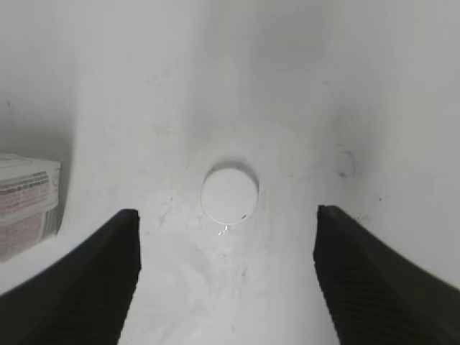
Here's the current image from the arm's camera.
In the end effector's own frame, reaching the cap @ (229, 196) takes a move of 0.3 centimeters to the right, 4.6 centimeters down and 10.2 centimeters forward.
